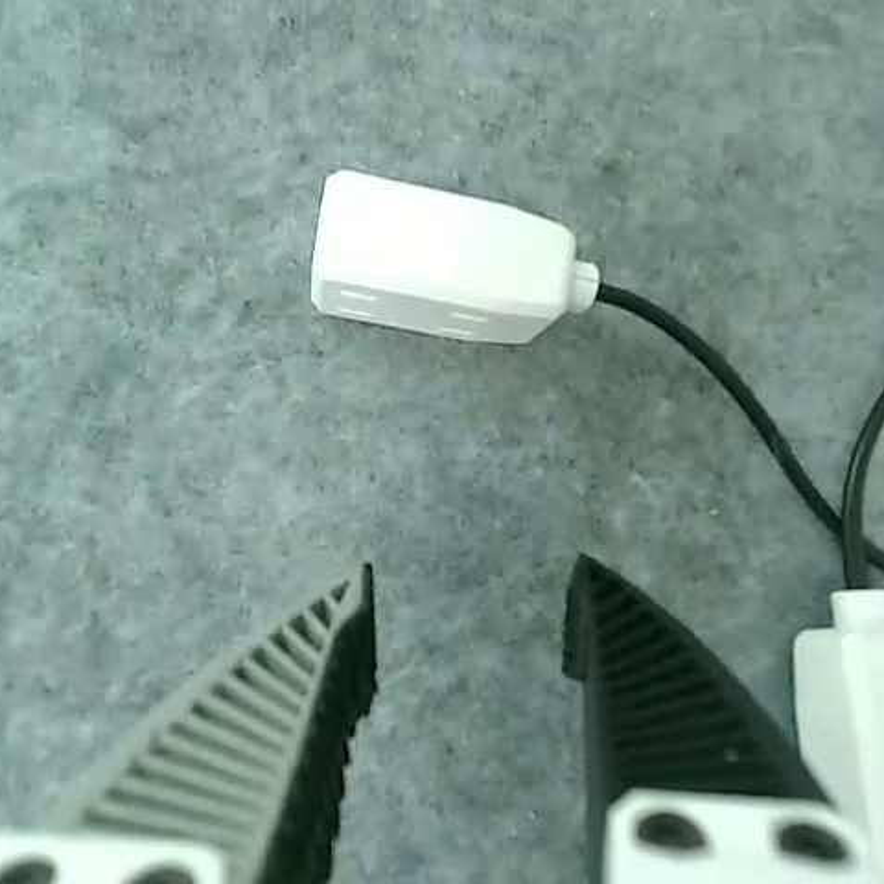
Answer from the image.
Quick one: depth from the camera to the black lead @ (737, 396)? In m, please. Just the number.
0.185

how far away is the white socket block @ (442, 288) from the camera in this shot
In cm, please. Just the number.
15.6

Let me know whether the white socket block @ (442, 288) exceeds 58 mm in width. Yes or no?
No.

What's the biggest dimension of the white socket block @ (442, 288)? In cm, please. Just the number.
5.7

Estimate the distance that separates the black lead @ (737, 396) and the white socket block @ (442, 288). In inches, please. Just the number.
2.9

